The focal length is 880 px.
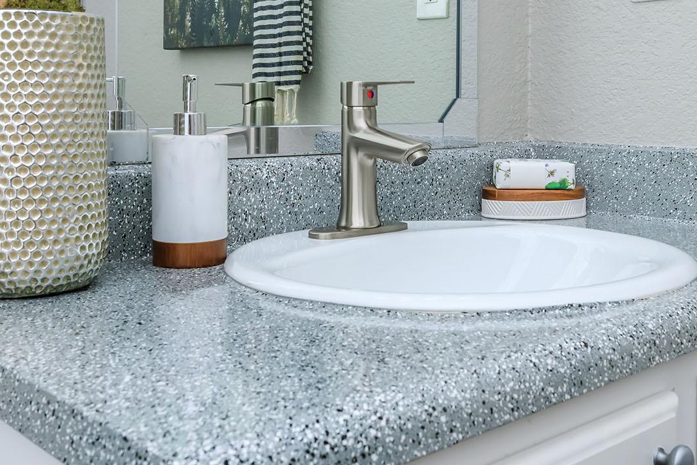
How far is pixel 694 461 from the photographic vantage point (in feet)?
2.36

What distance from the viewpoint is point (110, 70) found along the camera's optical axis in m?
0.99

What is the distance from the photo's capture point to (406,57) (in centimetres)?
129

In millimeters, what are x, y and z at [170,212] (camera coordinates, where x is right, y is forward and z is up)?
(-173, 893, 22)

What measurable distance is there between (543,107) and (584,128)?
0.09 m

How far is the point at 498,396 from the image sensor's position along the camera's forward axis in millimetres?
568

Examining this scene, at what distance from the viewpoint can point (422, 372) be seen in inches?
22.4

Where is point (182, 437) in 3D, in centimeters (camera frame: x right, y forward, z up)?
(-8, 48, -10)

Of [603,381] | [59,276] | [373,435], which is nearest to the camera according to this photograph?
[373,435]

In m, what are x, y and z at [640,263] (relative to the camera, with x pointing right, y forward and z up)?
(0.31, 0.92, -0.03)

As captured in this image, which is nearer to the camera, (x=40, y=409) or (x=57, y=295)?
(x=40, y=409)

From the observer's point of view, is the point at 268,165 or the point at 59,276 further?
the point at 268,165

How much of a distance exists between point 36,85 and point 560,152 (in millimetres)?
875

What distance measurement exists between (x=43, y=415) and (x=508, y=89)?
40.2 inches

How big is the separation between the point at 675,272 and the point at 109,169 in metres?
0.58

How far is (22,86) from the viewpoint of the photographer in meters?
0.73

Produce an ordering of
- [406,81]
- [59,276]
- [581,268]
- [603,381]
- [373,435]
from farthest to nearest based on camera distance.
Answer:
[406,81] → [581,268] → [59,276] → [603,381] → [373,435]

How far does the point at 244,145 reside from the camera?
111 centimetres

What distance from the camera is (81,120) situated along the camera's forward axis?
30.3 inches

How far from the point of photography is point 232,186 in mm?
1032

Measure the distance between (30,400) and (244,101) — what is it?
23.9 inches

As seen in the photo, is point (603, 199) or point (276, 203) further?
point (603, 199)

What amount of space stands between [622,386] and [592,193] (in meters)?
0.70
